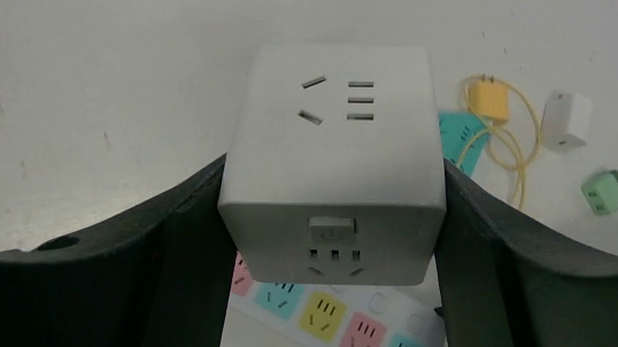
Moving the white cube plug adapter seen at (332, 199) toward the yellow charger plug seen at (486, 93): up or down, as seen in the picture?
up
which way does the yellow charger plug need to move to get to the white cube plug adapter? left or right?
left
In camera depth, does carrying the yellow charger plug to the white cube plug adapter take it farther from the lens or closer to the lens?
closer
